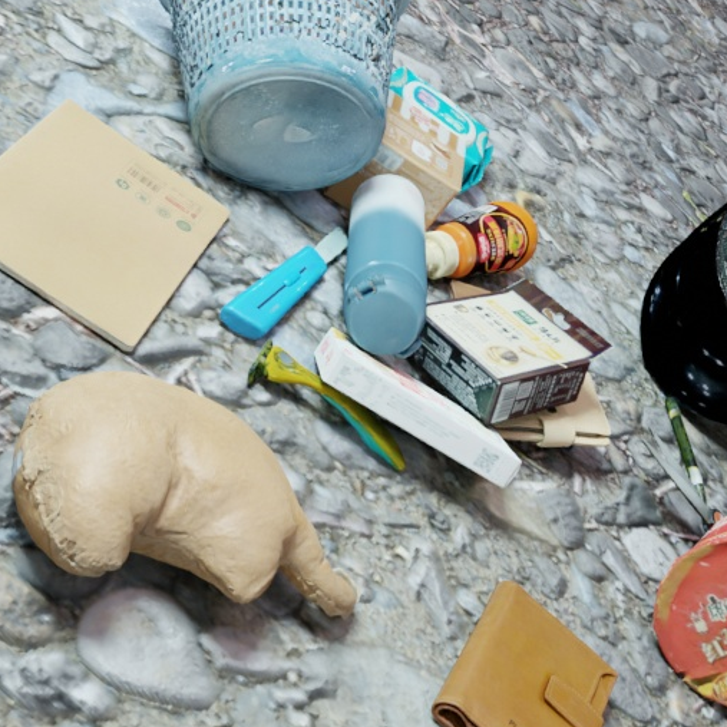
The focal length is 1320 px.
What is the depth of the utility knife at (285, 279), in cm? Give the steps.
Edges: (227, 328), (347, 240)
True size parallel to the image plane ≈ 11.4 cm
Size in the image = √((347 - 227)² + (328 - 240)²) = 149 px
Depth = focal length × true size / size in the image = 1320 × 11.4 / 149 = 101.0 cm
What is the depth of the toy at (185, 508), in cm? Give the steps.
Edges: (22, 523), (346, 578)
True size parallel to the image plane ≈ 18.9 cm
Size in the image = √((346 - 22)² + (578 - 523)²) = 329 px
Depth = focal length × true size / size in the image = 1320 × 18.9 / 329 = 75.8 cm
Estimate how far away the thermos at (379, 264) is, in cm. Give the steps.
Edges: (392, 174), (380, 356)
True size parallel to the image plane ≈ 14.3 cm
Size in the image = √((392 - 380)² + (356 - 174)²) = 182 px
Depth = focal length × true size / size in the image = 1320 × 14.3 / 182 = 103.7 cm
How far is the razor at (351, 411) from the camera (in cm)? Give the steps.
Edges: (252, 364), (405, 462)
True size parallel to the image plane ≈ 12.8 cm
Size in the image = √((405 - 252)² + (462 - 364)²) = 182 px
Depth = focal length × true size / size in the image = 1320 × 12.8 / 182 = 92.8 cm
